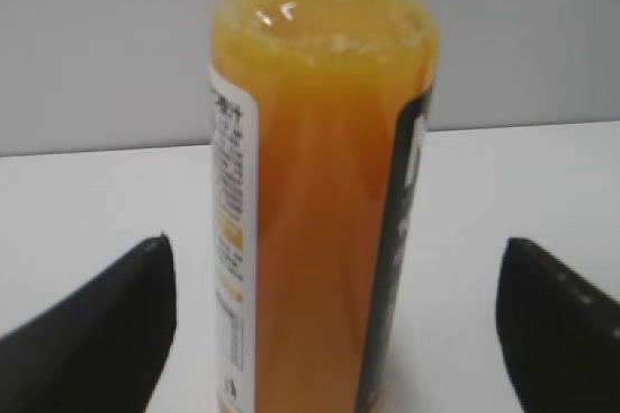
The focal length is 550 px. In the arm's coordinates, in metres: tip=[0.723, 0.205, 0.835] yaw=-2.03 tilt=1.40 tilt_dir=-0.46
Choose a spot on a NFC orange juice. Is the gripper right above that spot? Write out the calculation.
NFC orange juice: pixel (321, 215)
Where the gripper would land: (329, 370)
Gap right in the image ≈ -0.003 m
Gap up in the image ≈ 0.006 m
Image right, in the arm's axes = (cos(yaw), sin(yaw)) = (cos(-2.03), sin(-2.03)) = (-0.443, -0.896)
Image up, in the arm's axes = (-sin(yaw), cos(yaw)) = (0.896, -0.443)
Move = gap right × image right + gap up × image up = -0.003 × (-0.443, -0.896) + 0.006 × (0.896, -0.443) = (0.007, 0.000) m
Goal = tip + move = (0.723, 0.205) + (0.007, 0.000) = (0.730, 0.205) m
Length of the move = √(0.007² + 0.000²) = 0.007 m
Lined up (within 0.02 m)? 0.007 < 0.02, so yes
